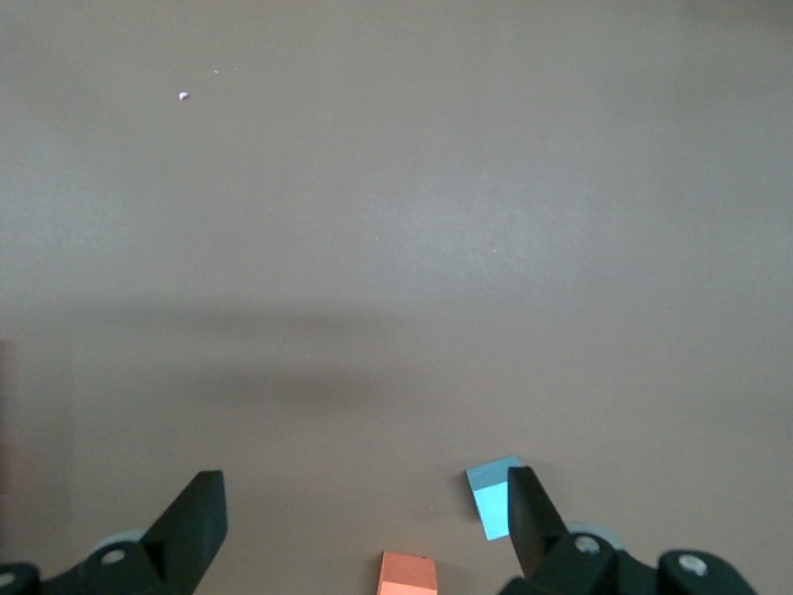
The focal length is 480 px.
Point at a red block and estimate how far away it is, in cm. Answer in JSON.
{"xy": [405, 575], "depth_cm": 53.9}
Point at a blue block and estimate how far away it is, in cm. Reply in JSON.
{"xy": [486, 477], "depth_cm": 54.2}
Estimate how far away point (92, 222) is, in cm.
54.7
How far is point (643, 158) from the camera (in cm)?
54.8
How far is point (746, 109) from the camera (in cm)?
54.5
